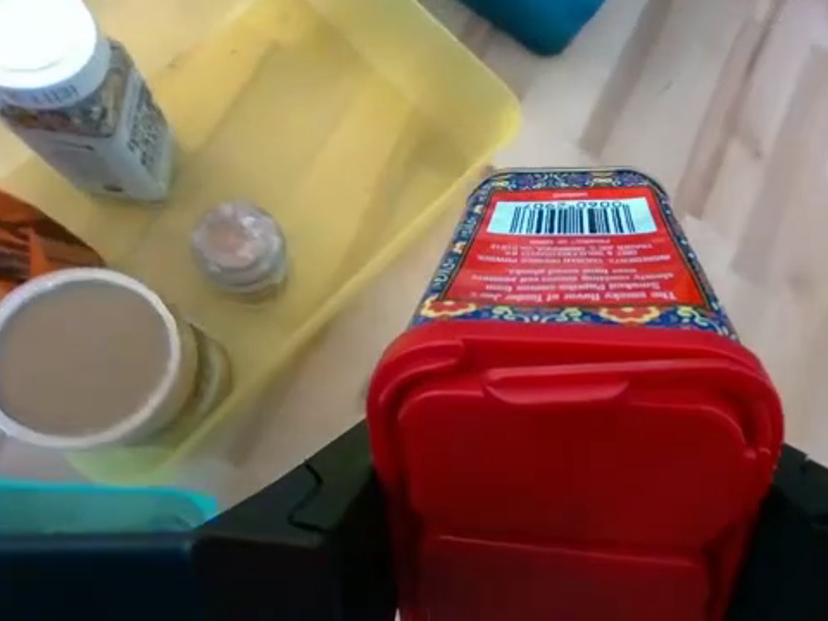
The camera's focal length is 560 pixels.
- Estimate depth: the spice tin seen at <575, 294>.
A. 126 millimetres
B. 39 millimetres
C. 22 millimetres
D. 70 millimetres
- D
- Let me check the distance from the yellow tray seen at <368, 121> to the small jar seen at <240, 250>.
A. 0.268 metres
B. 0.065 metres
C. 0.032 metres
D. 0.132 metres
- D
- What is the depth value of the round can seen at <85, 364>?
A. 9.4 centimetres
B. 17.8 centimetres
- B
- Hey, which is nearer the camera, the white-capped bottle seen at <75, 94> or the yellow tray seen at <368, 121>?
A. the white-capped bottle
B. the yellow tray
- A
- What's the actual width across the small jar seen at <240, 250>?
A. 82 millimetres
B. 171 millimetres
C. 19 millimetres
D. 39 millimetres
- D
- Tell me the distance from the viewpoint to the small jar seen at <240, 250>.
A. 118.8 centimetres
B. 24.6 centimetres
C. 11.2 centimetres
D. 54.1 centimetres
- B
